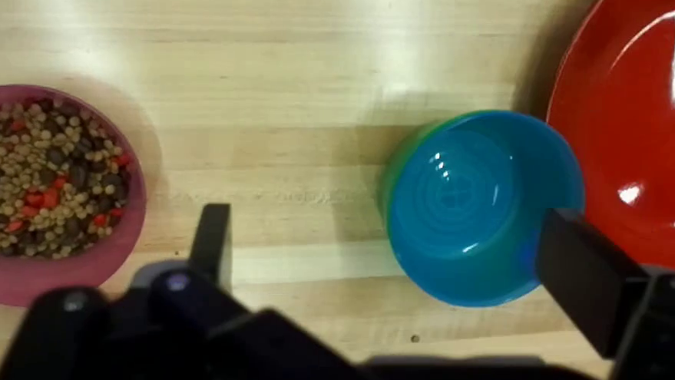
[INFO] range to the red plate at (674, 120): 404 millimeters
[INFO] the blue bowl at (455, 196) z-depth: 373 millimeters
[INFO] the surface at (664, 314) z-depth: 108 millimeters
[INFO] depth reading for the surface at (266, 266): 367 millimeters
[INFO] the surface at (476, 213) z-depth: 380 millimeters
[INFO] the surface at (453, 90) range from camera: 367 millimeters
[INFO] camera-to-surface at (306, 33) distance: 334 millimeters
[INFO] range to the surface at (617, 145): 398 millimeters
